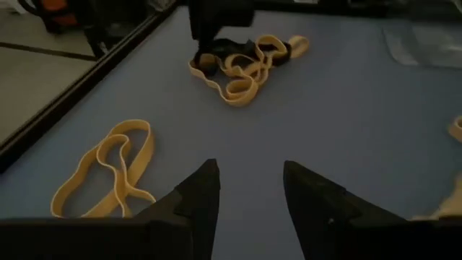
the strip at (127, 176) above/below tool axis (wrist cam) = Down 3.0 inches.
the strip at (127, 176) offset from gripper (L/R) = Left 4.9 inches.
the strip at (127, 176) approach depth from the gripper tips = 4.9 inches.
